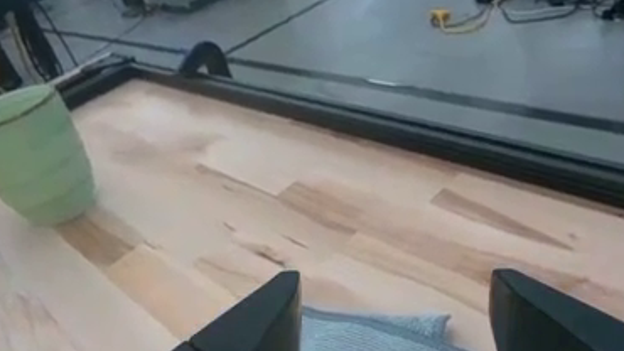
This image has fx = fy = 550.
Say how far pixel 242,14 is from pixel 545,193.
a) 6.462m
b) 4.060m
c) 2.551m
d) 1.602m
b
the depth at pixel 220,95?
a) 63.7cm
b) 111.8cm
a
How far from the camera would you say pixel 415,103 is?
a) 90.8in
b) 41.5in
a
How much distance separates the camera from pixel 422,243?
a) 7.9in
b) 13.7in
b
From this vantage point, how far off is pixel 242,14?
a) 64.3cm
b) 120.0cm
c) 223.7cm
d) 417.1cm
d
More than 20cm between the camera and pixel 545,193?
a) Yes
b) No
a
